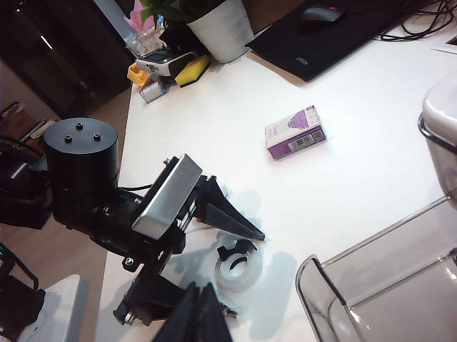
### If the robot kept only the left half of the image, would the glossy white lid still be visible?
No.

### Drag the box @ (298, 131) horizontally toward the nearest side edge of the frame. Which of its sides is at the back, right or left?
Left.

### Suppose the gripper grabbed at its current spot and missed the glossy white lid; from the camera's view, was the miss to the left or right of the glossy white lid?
Left.

